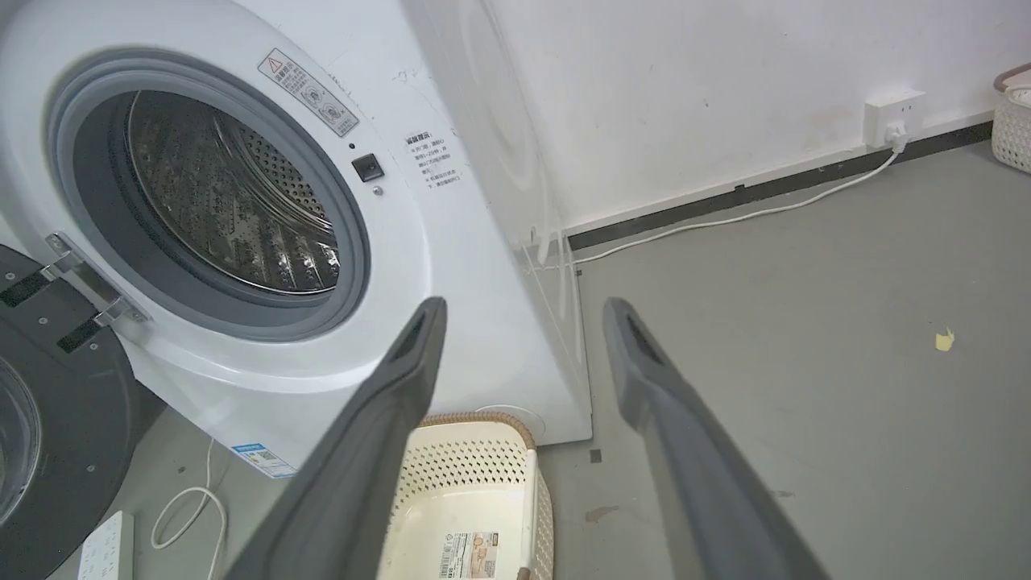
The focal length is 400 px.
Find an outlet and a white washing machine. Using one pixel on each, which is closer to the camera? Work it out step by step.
Outlet: at (892, 107), depth: about 71.6 cm
White washing machine: at (274, 176), depth: about 62.2 cm
Depths: 62.2 < 71.6
Closer: white washing machine
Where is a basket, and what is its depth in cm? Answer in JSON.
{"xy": [470, 530], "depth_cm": 54.3}
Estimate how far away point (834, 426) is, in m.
0.487
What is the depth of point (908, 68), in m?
0.702
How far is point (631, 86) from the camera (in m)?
0.757
